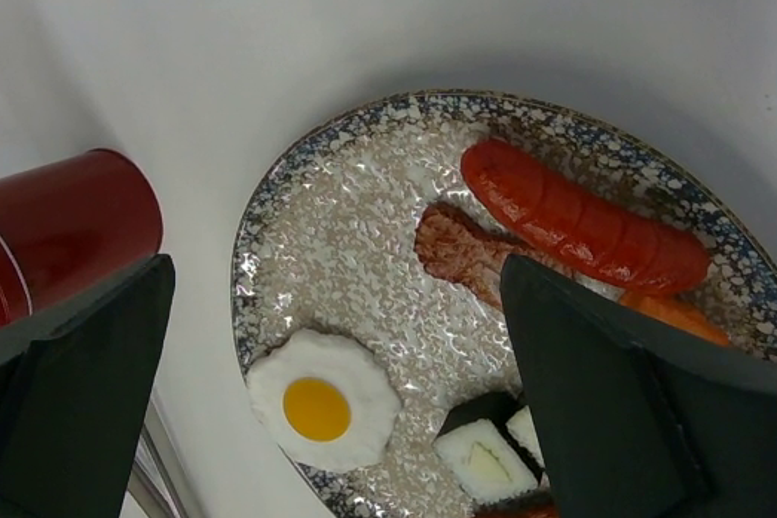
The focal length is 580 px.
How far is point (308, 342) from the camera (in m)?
0.315
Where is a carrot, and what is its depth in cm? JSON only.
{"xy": [690, 316], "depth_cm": 20.8}
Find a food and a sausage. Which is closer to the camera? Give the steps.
Food: at (324, 398), depth ~ 31.8 cm
Sausage: at (624, 250), depth ~ 20.7 cm
Compare the depths: 20.7 < 31.8
Closer to the camera: sausage
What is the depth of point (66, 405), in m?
0.093
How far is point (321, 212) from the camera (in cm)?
29.6
